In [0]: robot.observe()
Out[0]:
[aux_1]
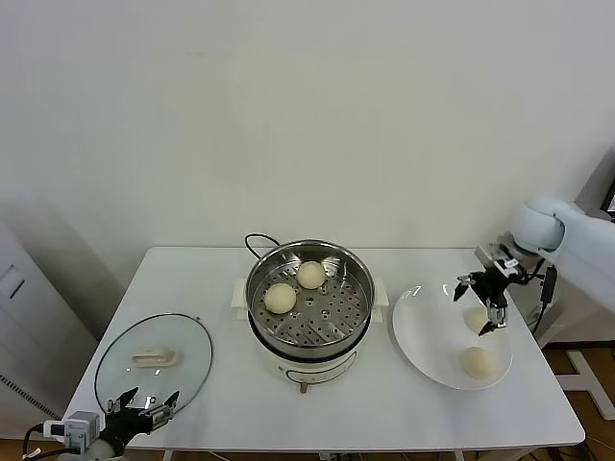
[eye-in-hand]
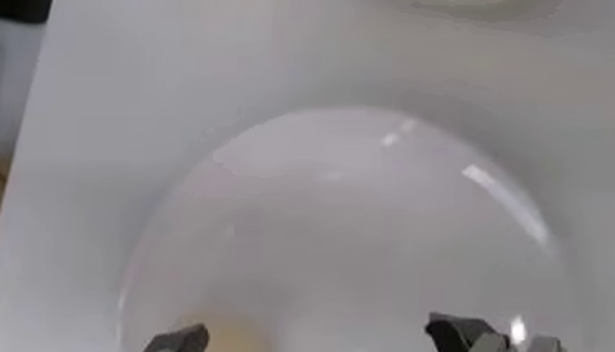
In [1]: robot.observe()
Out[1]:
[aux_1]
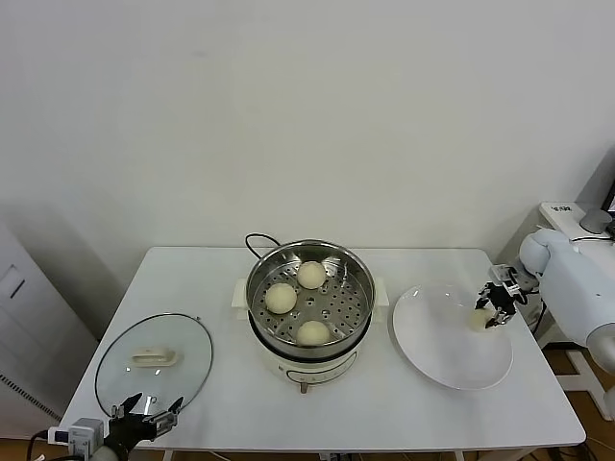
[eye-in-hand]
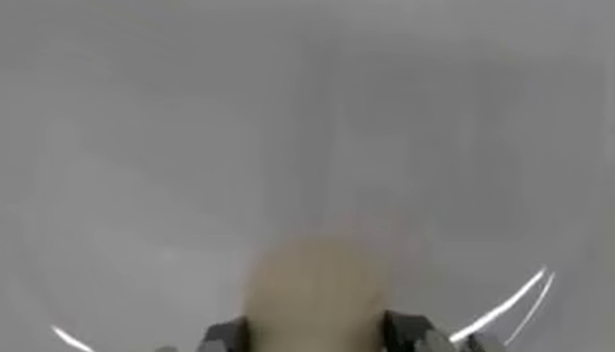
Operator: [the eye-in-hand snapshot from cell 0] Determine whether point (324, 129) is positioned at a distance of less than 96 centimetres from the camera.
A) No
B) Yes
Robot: B
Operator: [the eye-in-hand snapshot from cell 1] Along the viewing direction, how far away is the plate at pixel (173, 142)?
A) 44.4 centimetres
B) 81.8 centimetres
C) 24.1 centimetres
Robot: C
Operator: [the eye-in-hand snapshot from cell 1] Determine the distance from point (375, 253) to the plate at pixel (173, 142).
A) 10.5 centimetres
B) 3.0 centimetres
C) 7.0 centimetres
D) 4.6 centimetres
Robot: A
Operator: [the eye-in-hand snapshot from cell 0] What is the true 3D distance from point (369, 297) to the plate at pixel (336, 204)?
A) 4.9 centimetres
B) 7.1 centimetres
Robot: B
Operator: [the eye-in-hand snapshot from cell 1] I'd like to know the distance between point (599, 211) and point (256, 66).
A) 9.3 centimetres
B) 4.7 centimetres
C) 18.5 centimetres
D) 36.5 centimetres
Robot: C
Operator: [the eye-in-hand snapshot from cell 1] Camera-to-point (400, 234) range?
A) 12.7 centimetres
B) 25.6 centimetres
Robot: B
